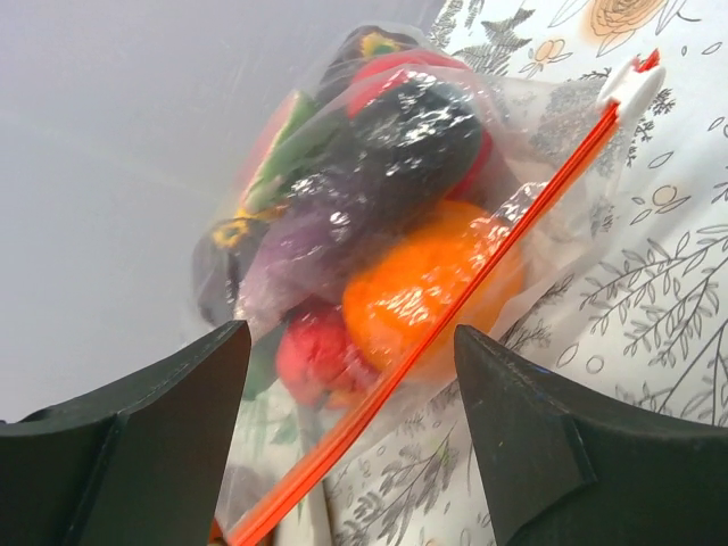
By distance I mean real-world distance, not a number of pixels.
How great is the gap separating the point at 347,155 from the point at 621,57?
12.1cm

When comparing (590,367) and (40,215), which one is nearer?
(590,367)

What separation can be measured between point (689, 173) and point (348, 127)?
119 millimetres

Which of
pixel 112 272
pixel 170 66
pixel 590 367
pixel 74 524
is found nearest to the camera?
pixel 74 524

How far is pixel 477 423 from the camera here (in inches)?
4.85

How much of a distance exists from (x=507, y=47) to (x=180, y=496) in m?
0.268

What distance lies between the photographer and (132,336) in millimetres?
491

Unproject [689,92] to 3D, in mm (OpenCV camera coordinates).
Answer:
(116, -64, 152)

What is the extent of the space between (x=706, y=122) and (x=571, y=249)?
5.9 centimetres

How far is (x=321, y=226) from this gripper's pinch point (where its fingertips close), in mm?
48

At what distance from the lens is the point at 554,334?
0.172 meters

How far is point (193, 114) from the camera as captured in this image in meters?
0.371

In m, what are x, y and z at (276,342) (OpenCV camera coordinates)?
(-0.038, 0.032, 0.220)

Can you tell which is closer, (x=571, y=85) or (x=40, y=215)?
(x=571, y=85)

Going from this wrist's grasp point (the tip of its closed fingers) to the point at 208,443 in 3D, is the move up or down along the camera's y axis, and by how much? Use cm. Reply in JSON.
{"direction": "down", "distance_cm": 2.3}

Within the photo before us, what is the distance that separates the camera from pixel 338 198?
0.172 metres

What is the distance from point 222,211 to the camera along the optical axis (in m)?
0.426

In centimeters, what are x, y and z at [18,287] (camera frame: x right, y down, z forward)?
(-32.7, 1.0, 42.8)

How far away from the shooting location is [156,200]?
0.407m

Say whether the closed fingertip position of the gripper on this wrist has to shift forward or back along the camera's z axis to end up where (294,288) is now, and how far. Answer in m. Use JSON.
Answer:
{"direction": "forward", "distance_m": 0.044}

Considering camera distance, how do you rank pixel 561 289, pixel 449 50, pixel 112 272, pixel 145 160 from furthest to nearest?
pixel 112 272 > pixel 145 160 > pixel 449 50 > pixel 561 289

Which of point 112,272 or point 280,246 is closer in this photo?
point 280,246

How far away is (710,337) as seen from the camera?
12.6cm

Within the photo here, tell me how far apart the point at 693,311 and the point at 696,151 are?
0.177 ft

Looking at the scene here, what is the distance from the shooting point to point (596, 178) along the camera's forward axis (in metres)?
0.175

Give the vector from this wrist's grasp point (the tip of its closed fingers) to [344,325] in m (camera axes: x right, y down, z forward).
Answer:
(-0.003, 0.003, 0.042)

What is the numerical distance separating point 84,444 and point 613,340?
0.506 feet
